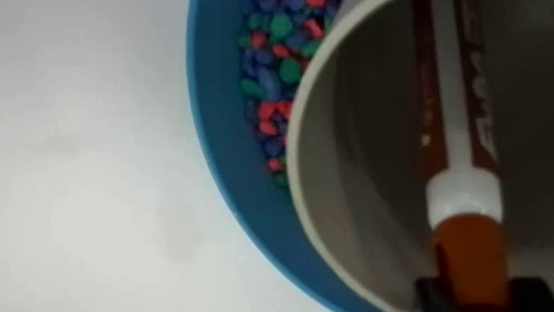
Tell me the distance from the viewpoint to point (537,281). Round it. 16 centimetres
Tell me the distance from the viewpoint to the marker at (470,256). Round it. 16 centimetres
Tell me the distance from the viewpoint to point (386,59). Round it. 25 centimetres
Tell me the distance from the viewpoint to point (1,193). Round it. 35 centimetres
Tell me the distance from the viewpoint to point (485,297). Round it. 15 centimetres
